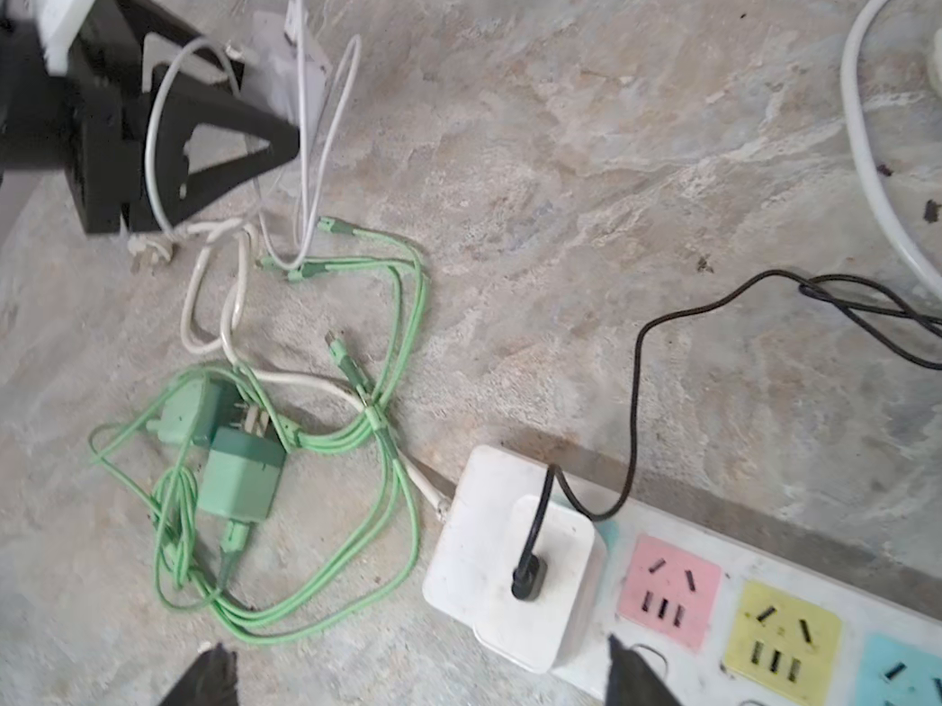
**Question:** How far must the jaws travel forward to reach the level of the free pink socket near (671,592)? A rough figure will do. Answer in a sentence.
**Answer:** The forward distance from the fingertips along the approach axis to the free pink socket near (671,592) is 12 centimeters.

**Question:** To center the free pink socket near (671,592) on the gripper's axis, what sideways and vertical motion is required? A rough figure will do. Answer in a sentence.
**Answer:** The in-plane displacement from the gripper axis to the free pink socket near (671,592) amounts to 11 centimeters to the right and 12 centimeters down.

